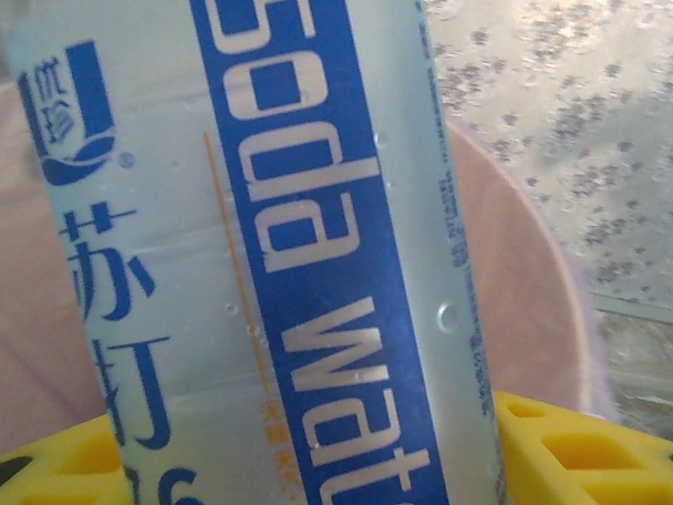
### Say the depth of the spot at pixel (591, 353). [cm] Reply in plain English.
The estimated depth of the spot at pixel (591, 353) from the camera is 15.4cm.

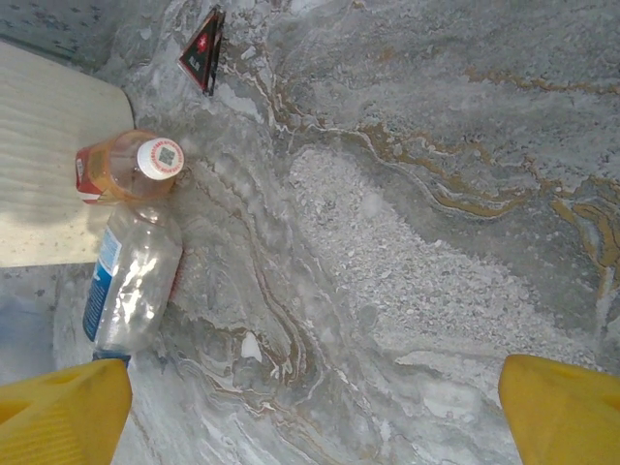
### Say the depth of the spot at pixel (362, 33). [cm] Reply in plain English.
The estimated depth of the spot at pixel (362, 33) from the camera is 19.6cm.

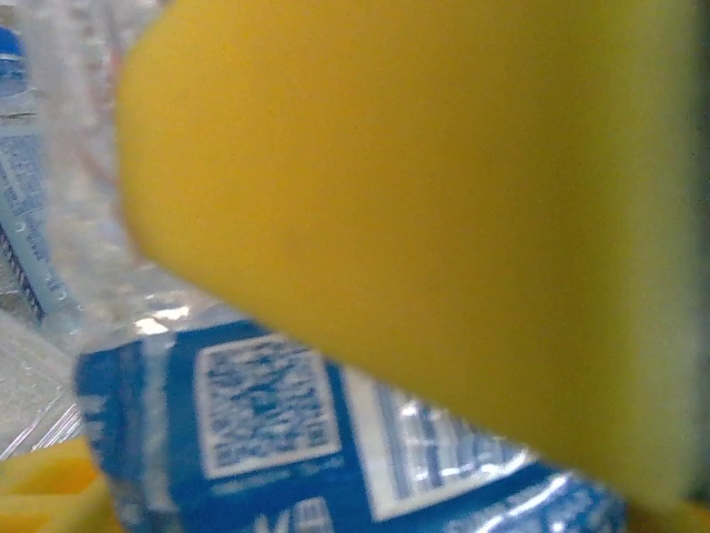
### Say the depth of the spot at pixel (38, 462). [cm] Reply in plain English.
The estimated depth of the spot at pixel (38, 462) from the camera is 6.8cm.

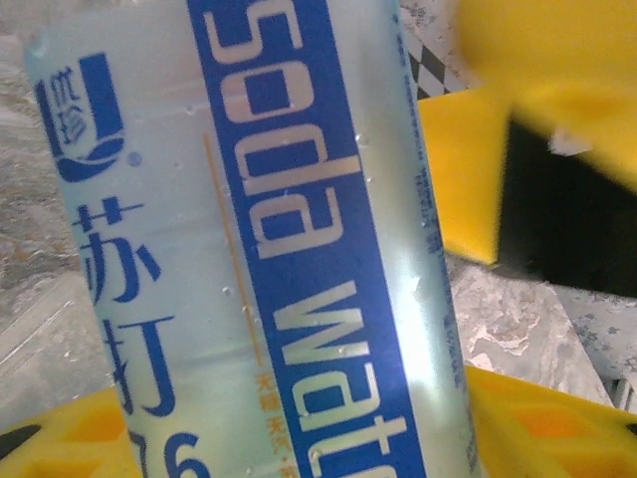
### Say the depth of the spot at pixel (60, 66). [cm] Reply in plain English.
The estimated depth of the spot at pixel (60, 66) from the camera is 5.3cm.

